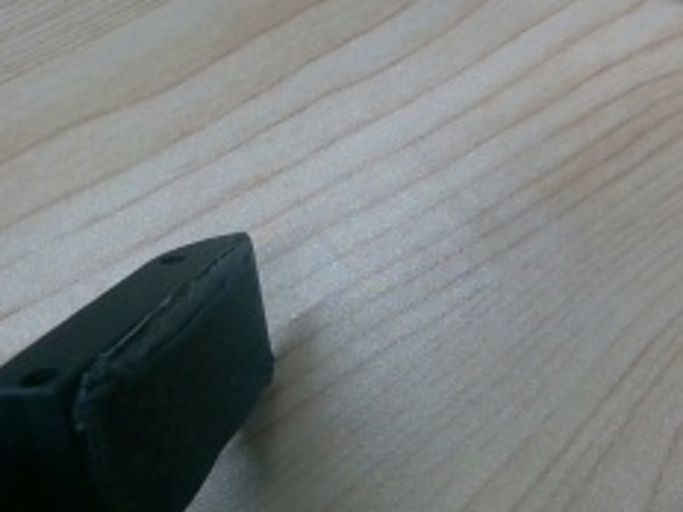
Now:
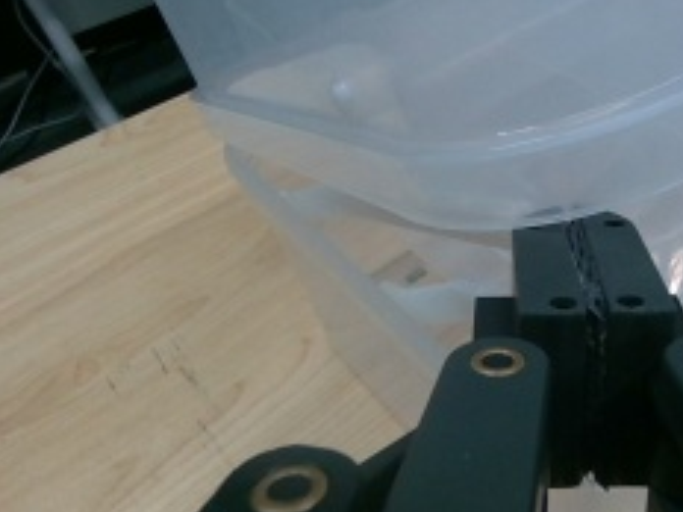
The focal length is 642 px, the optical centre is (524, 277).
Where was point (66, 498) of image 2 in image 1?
out of view
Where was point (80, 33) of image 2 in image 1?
out of view
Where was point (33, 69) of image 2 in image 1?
out of view
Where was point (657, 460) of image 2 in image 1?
on the gripper
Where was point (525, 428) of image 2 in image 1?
on the gripper
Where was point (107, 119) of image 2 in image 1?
out of view
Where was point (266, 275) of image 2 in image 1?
out of view
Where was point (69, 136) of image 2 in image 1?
out of view
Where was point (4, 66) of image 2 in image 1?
out of view
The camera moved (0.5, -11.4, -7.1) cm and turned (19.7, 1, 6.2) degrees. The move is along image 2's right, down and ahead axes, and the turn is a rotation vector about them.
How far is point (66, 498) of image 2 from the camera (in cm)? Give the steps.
Match in image 1: out of view, so can't triangulate
Depth ≈ 23.7 cm
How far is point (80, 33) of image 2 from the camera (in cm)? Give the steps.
Match in image 1: out of view, so can't triangulate
Depth ≈ 138.0 cm
